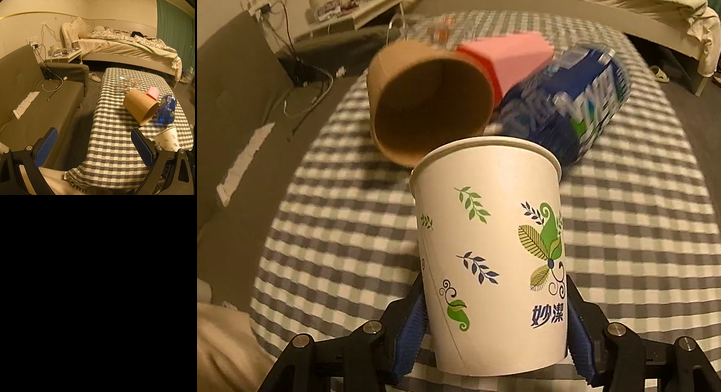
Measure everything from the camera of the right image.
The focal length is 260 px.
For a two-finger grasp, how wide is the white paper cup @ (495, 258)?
53 millimeters
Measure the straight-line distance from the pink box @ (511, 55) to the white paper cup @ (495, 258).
176 millimeters
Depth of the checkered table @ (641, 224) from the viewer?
163 millimeters
